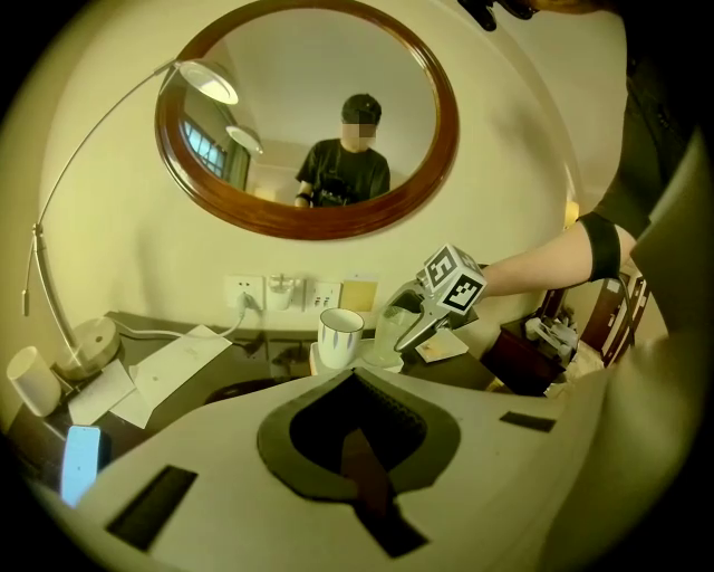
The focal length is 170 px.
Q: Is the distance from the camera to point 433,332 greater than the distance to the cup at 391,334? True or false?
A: false
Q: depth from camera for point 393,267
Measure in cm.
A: 46.9 cm
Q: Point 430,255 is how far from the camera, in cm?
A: 49.5 cm
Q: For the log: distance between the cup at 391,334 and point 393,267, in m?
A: 0.220 m
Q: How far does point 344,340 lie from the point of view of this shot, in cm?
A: 25.9 cm
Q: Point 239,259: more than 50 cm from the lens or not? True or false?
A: false
